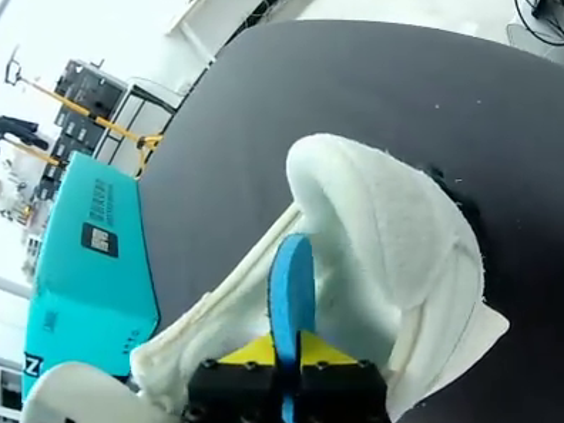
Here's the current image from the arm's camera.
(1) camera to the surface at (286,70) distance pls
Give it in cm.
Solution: The surface at (286,70) sits about 33.3 centimetres away.
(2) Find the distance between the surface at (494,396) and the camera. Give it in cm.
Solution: About 9.4 centimetres from the camera.
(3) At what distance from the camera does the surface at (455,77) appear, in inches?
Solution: The camera is 6.9 inches from the surface at (455,77).
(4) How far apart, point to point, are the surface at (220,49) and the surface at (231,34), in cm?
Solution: Around 19.4 centimetres, point to point.
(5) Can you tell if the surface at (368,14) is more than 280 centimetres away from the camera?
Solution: No.
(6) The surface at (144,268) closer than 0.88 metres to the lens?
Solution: Yes.
